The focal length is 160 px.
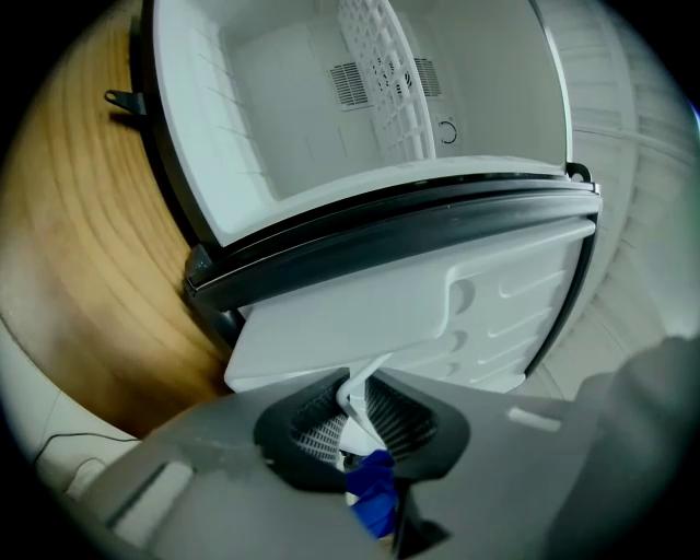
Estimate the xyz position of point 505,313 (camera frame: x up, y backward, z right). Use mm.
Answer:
(-31, -142, 161)

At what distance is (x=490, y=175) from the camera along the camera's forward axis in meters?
0.111

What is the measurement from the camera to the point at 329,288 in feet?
0.346

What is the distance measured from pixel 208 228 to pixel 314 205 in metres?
0.100

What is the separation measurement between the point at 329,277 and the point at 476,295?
4.87 inches

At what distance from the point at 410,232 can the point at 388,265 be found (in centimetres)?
2.6

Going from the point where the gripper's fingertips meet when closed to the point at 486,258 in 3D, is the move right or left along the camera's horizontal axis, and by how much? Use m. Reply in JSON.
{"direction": "right", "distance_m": 0.074}

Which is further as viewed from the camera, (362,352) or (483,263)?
(483,263)

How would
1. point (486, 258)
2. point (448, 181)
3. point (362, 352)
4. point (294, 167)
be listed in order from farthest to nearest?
point (294, 167) > point (448, 181) > point (486, 258) > point (362, 352)

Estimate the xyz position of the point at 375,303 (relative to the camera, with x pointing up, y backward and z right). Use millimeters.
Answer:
(-10, -84, 10)

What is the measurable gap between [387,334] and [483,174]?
16.5 cm

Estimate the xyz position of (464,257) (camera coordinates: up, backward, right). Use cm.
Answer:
(1.7, -9.2, 6.7)

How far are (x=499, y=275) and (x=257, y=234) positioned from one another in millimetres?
206

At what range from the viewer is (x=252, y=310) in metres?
0.112

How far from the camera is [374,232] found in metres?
0.089

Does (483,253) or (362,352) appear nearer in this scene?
(362,352)

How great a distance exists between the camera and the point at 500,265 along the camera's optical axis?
0.297 feet

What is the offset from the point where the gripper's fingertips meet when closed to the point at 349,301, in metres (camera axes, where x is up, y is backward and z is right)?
(0.044, 0.019, -0.012)

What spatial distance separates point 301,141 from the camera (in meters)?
0.236

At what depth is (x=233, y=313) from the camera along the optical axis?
0.361 ft

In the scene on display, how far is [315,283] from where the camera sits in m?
0.104

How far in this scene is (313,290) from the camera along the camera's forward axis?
109 mm

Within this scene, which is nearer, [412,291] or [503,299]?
[412,291]

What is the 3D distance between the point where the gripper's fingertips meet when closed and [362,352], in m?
0.053

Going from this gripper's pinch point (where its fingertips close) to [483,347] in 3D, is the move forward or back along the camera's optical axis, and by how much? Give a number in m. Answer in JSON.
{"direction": "forward", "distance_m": 0.059}

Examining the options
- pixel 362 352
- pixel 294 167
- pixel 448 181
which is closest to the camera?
pixel 362 352
